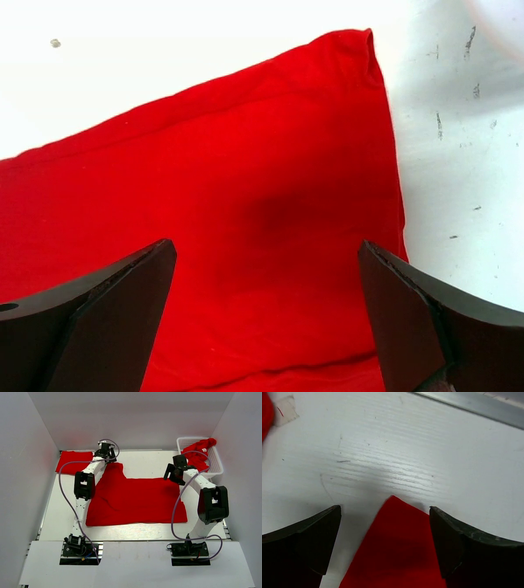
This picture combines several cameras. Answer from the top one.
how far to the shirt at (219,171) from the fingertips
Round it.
0.08 m
